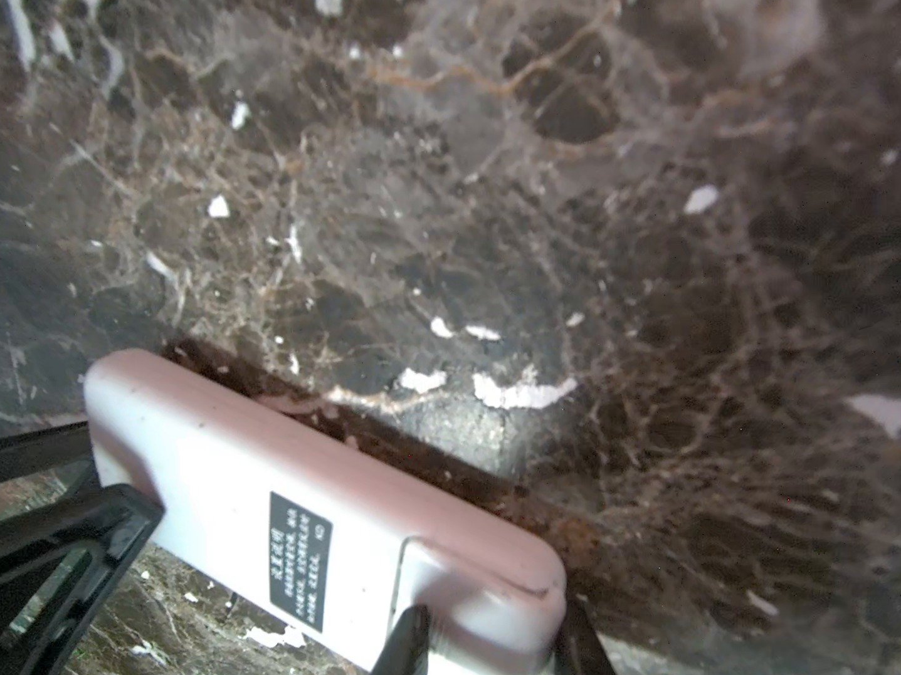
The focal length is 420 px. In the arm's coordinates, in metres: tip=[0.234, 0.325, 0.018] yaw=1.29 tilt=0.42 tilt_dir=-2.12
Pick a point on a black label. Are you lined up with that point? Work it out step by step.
Black label: at (300, 531)
Spot straight below the gripper: (480, 627)
Offset right in the picture: about -0.041 m
Offset up in the picture: about 0.017 m
Picture right, in the arm's axes = (cos(yaw), sin(yaw)) = (cos(1.29), sin(1.29)) = (0.277, 0.961)
Picture up, in the arm's axes = (-sin(yaw), cos(yaw)) = (-0.961, 0.277)
Move = offset right * picture right + offset up * picture up = -0.041 * (0.277, 0.961) + 0.017 * (-0.961, 0.277) = (-0.028, -0.035) m
Goal = tip + move = (0.234, 0.325) + (-0.028, -0.035) = (0.206, 0.290) m
Length of the move = sqrt((-0.028)^2 + (-0.035)^2) = 0.045 m
Lined up (within 0.02 m)? 0.045 >= 0.02, so no
